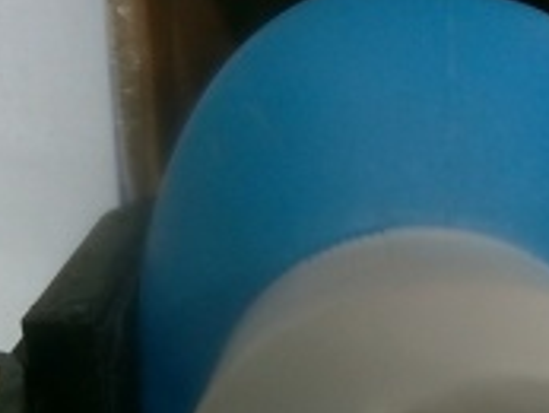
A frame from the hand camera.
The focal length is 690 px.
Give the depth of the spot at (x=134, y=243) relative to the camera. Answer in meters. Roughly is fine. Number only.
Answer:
0.09
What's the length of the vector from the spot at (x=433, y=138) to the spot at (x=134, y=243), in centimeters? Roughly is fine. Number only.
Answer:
4
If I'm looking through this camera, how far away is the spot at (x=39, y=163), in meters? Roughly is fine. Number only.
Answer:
0.30
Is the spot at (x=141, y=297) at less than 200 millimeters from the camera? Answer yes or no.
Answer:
yes
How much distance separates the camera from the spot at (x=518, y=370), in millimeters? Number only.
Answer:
50
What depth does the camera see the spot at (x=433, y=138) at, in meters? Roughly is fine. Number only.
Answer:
0.07
